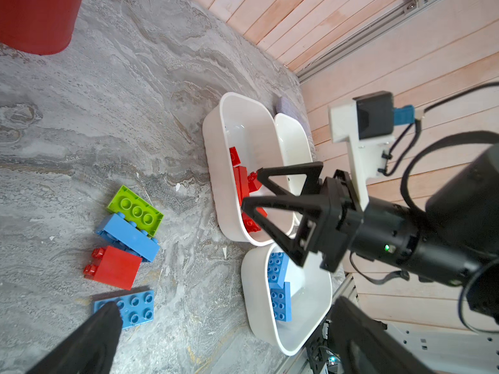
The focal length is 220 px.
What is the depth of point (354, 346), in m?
0.077
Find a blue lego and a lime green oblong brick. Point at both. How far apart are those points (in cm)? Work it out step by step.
Blue lego: pixel (136, 305), depth ≈ 24.1 cm
Lime green oblong brick: pixel (127, 203), depth ≈ 26.0 cm
Offset in the image plane ≈ 10.6 cm
Depth offset = 26.0 - 24.1 = 1.9 cm
Distance = sqrt(offset in the image plane^2 + depth offset^2) = sqrt(10.6^2 + 1.9^2) = 10.8 cm
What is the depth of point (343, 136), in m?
0.184
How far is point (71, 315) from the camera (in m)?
0.209
